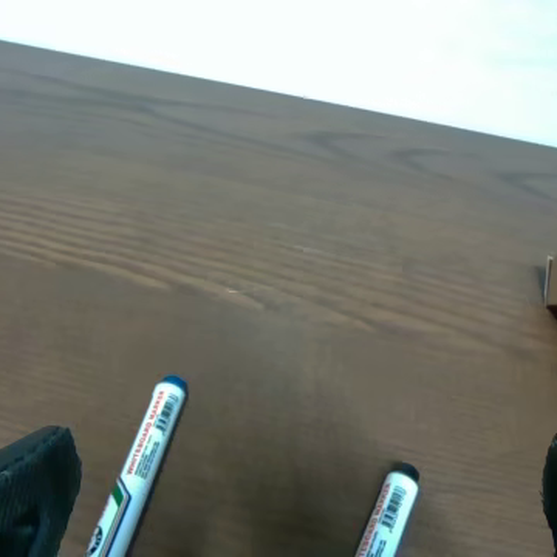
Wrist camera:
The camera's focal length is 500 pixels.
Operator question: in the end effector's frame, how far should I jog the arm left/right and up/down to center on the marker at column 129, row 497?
The gripper should go 3.0 inches to the left and 4.1 inches down.
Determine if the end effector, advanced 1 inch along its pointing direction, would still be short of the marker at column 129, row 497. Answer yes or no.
yes
